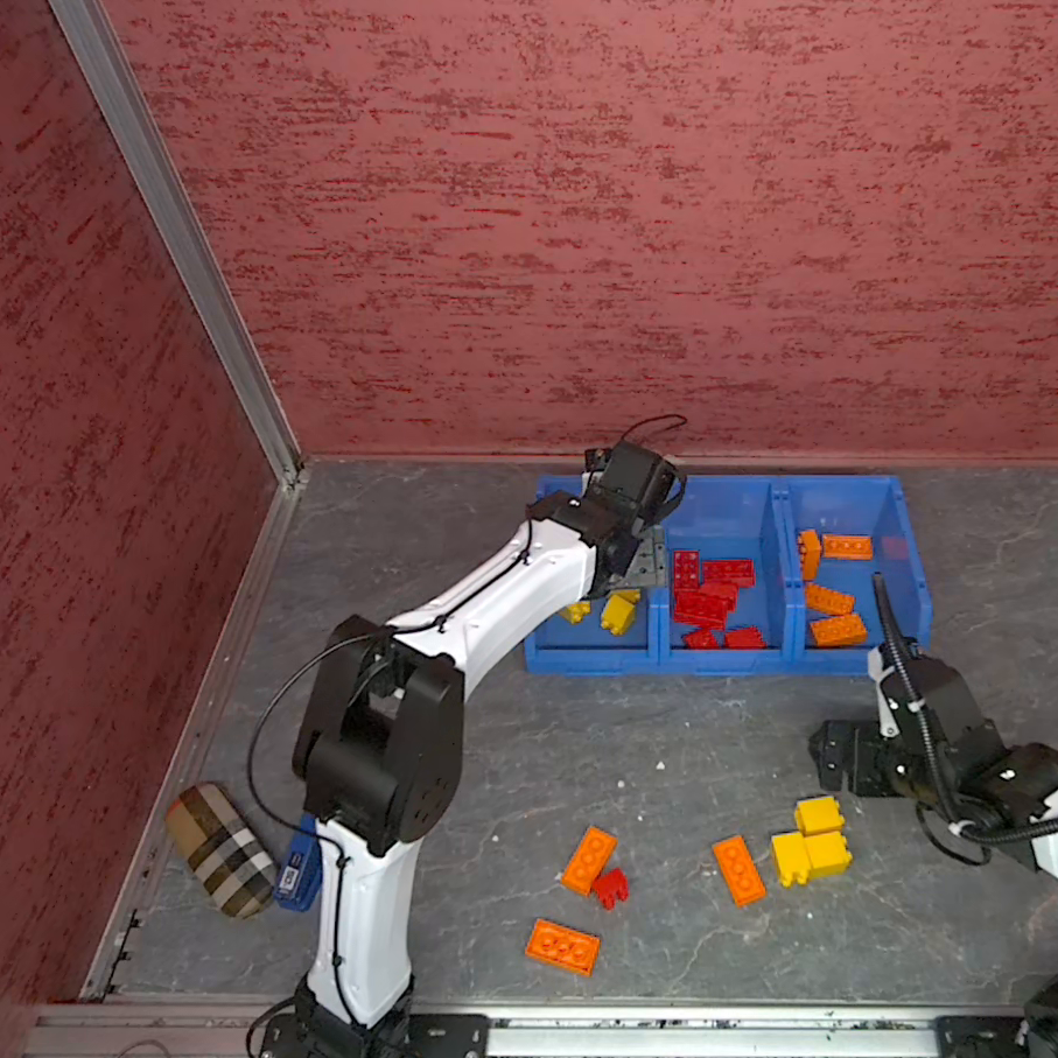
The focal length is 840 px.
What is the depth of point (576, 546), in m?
0.660
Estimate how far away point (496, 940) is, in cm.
83.2
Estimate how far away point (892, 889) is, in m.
0.863
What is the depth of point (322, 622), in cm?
106.8
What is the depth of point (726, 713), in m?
0.991
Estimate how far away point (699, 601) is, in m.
1.058
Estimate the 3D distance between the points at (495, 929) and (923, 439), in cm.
86.9
